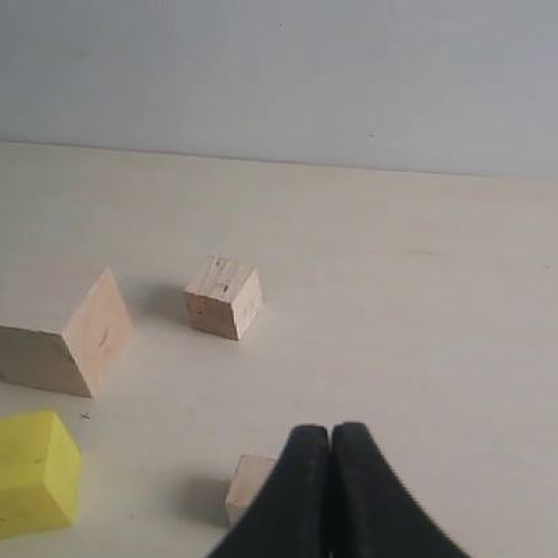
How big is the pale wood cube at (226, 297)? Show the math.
Real size ≈ 7.1 cm
Edges: (186, 285), (260, 308)
Size in the image = √((260 - 186)² + (308 - 285)²) = 77 px
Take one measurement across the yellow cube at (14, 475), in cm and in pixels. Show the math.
Real size ≈ 8.0 cm
Edges: (5, 420), (25, 533)
Size in the image = √((25 - 5)² + (533 - 420)²) = 115 px
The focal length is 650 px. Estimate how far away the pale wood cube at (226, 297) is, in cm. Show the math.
Depth = focal length × real size / size in the image = 650 × 7.1 / 77 = 59.9 cm
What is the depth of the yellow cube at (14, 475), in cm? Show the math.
Depth = focal length × real size / size in the image = 650 × 8.0 / 115 = 45.2 cm
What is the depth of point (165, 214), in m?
0.72
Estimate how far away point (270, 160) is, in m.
0.79
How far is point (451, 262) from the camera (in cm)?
63.6
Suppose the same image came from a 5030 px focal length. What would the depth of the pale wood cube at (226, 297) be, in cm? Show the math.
Depth = focal length × real size / size in the image = 5030 × 7.1 / 77 = 463.8 cm
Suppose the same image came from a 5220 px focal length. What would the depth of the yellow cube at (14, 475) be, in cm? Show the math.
Depth = focal length × real size / size in the image = 5220 × 8.0 / 115 = 363.1 cm
